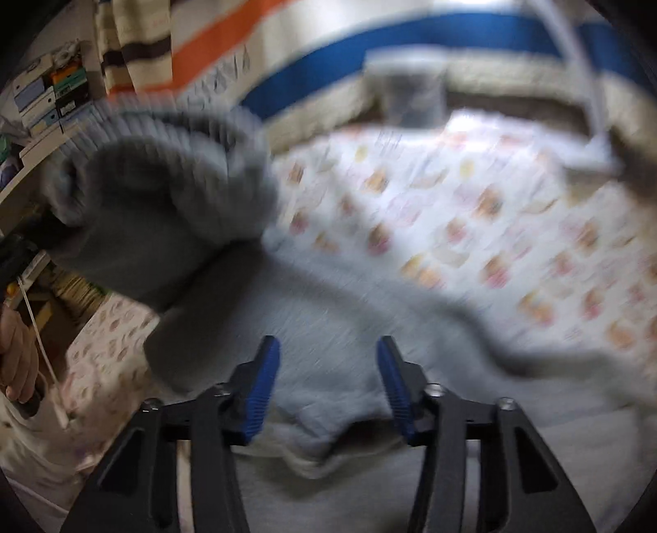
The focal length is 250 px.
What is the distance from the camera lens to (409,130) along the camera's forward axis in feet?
0.873

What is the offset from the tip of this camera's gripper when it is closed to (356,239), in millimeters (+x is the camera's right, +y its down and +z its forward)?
(35, -82, 181)

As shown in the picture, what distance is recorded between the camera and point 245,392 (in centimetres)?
7.4

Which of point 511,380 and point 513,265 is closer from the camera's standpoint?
point 511,380

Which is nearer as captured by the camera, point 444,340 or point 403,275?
point 444,340

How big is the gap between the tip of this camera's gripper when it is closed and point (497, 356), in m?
0.153

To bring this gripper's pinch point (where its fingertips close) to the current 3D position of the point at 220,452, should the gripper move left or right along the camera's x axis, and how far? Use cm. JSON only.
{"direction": "left", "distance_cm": 2.8}

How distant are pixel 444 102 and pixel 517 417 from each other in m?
0.364

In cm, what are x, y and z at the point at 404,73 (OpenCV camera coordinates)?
(8.8, -23.4, 21.0)

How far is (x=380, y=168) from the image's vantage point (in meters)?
0.296

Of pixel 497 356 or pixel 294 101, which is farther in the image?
pixel 294 101

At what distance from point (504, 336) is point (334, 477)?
185 mm

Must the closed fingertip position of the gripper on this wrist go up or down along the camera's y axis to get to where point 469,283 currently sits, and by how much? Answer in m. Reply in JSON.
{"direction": "up", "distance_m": 0.028}

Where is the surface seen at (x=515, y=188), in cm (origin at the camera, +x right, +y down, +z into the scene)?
(21.0, -9.7, 21.0)

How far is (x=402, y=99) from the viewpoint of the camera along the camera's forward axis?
0.788 ft

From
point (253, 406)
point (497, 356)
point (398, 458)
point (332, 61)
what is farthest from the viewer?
point (332, 61)

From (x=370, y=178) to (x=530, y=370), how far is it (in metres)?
0.284

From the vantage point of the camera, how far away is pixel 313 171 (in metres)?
0.350

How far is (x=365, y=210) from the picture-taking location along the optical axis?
0.312m

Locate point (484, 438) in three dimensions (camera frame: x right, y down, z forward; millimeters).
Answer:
(52, 54, 58)

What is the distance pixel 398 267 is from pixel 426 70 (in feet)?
0.806

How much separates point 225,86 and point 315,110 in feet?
0.527

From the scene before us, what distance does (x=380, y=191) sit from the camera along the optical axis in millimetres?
303

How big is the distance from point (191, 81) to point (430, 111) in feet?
1.154

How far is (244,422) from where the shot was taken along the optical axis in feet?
0.208

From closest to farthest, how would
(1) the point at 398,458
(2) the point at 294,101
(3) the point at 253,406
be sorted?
(3) the point at 253,406 → (1) the point at 398,458 → (2) the point at 294,101

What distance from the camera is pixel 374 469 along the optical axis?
138mm
